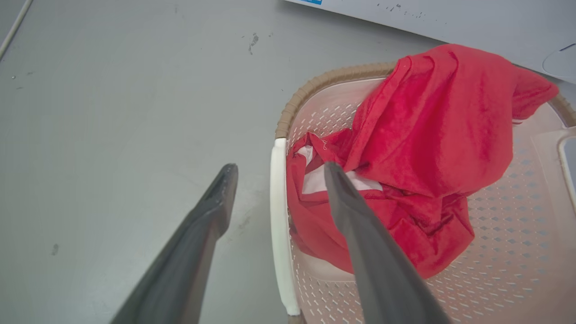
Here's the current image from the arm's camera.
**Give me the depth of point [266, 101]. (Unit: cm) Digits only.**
36.6

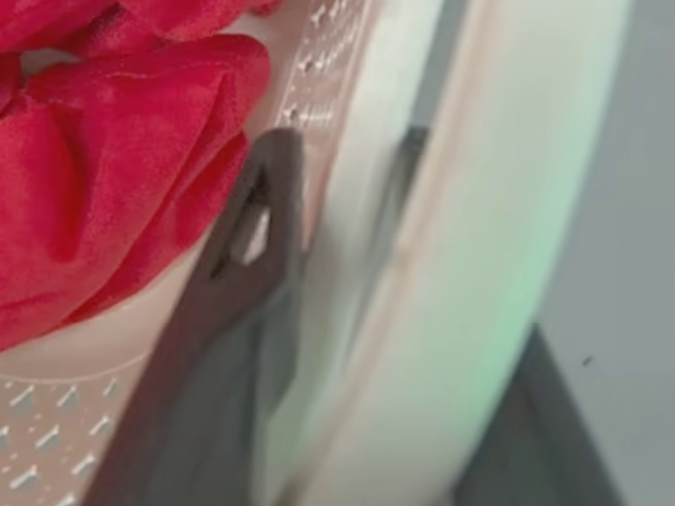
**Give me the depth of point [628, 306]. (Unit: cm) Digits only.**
25.4

